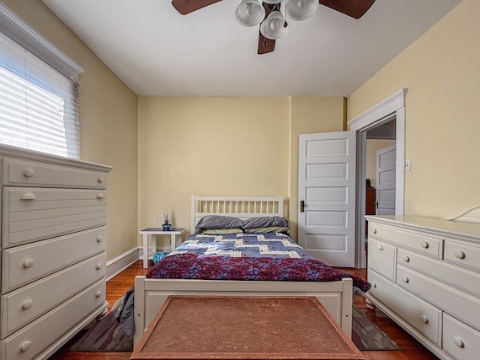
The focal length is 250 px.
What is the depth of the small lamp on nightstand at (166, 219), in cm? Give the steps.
Opposite edges: (167, 208), (163, 230)
Physical size ≈ 31.9 cm
Size in the image = √((167 − 163)² + (230 − 208)²) = 22 px
Depth = focal length × physical size / size in the image = 250 × 31.9 / 22 = 362.5 cm
